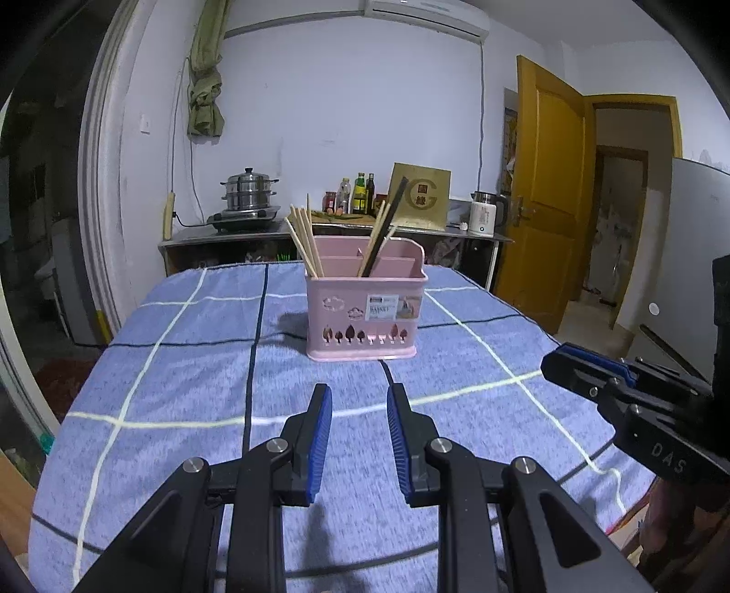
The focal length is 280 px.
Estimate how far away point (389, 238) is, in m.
0.39
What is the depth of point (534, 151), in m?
1.20
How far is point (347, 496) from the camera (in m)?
0.19
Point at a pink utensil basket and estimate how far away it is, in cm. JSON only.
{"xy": [358, 318], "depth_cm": 33.8}
